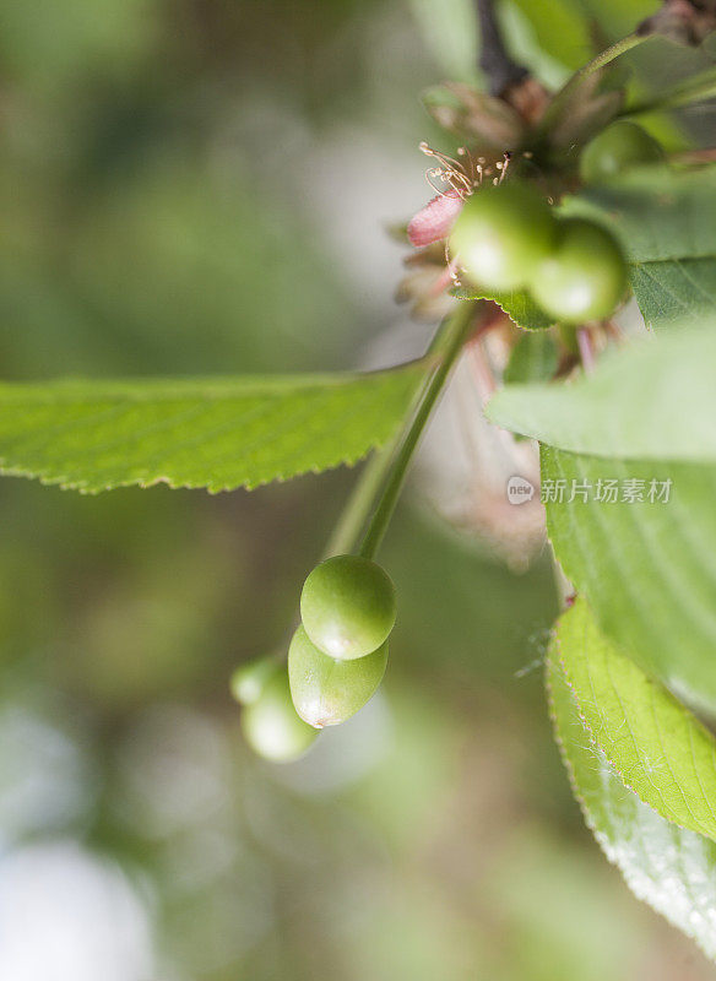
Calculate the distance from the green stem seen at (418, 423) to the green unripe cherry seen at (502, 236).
3 centimetres
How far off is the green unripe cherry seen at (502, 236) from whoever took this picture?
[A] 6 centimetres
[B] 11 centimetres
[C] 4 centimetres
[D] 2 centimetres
B
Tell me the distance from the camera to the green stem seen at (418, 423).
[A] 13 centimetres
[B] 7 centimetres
A
